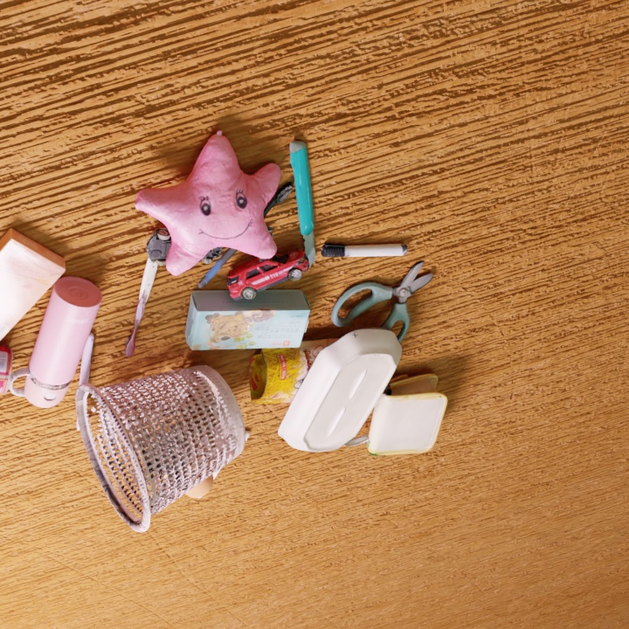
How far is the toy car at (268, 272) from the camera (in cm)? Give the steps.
Opposite edges: (227, 288), (306, 255)
Physical span across the line of sight ≈ 11.9 cm
Apparent span = sqrt((306 - 227)^2 + (288 - 255)^2) = 86 px
Focal length ≈ 800 px
Depth = focal length * physical span / apparent span = 800 * 11.9 / 86 = 110.7 cm
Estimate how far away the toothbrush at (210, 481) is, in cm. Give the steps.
Opposite edges: (250, 431), (191, 498)
Physical span across the line of sight ≈ 15.6 cm
Apparent span = sqrt((250 - 191)^2 + (498 - 431)^2) = 89 px
Depth = focal length * physical span / apparent span = 800 * 15.6 / 89 = 140.2 cm
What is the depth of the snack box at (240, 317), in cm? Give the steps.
Opposite edges: (186, 320), (309, 319)
Physical span across the line of sight ≈ 17.8 cm
Apparent span = sqrt((309 - 186)^2 + (320 - 319)^2) = 123 px
Depth = focal length * physical span / apparent span = 800 * 17.8 / 123 = 115.8 cm
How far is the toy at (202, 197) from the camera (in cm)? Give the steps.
Opposite edges: (136, 195), (273, 195)
Physical span across the line of sight ≈ 17.2 cm
Apparent span = 273 - 136 = 137 px
Depth = focal length * physical span / apparent span = 800 * 17.2 / 137 = 100.4 cm
